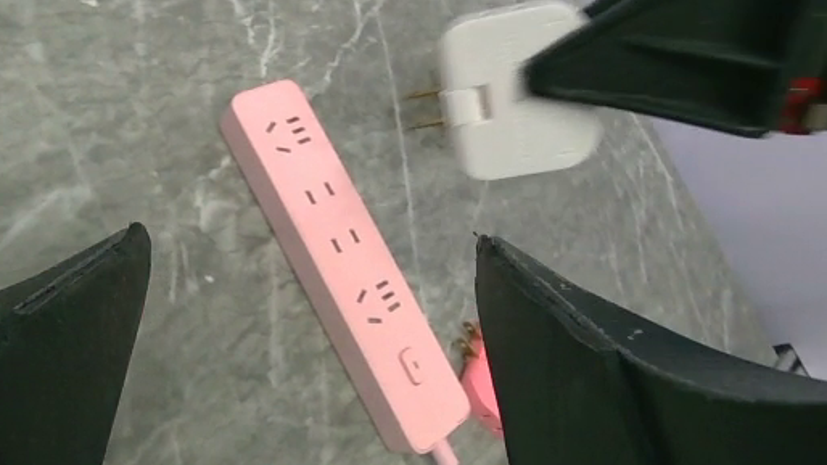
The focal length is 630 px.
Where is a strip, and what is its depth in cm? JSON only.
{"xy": [338, 256], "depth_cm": 31.9}
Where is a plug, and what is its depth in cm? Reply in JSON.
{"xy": [472, 364], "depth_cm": 36.9}
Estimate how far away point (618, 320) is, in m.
0.092
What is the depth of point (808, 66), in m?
0.194
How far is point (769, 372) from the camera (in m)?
0.074
